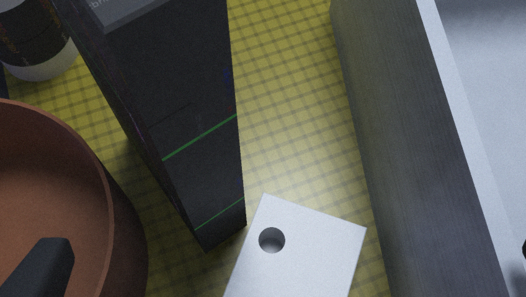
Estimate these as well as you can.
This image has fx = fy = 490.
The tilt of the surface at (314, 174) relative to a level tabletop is 0 degrees.
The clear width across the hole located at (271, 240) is 12 mm.
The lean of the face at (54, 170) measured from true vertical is 90 degrees.
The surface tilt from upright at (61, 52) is 1 degree.
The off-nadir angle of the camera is 25 degrees.
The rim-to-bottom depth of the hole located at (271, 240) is 19 mm.
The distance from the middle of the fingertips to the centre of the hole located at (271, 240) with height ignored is 26 mm.
